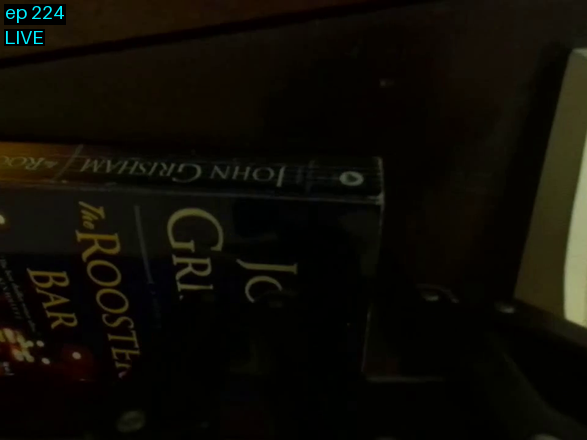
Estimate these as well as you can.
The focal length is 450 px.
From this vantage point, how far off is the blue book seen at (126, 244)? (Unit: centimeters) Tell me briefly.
About 14.0 centimetres from the camera.
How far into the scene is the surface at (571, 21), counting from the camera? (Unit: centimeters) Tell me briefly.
Its depth is about 14.0 centimetres.
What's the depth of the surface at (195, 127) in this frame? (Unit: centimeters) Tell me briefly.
That's 17.1 centimetres.
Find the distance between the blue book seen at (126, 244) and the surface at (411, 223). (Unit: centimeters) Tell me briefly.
Roughly 10.8 centimetres in a straight line.
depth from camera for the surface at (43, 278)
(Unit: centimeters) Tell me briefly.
Its depth is about 15.0 centimetres.
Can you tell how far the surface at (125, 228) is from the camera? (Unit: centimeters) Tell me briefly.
Estimated at 13.7 centimetres.
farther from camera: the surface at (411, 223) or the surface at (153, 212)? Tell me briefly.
The surface at (411, 223) is further.
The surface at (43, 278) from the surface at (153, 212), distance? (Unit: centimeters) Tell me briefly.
Just about 5.1 centimetres.
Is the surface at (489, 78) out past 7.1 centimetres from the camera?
Yes
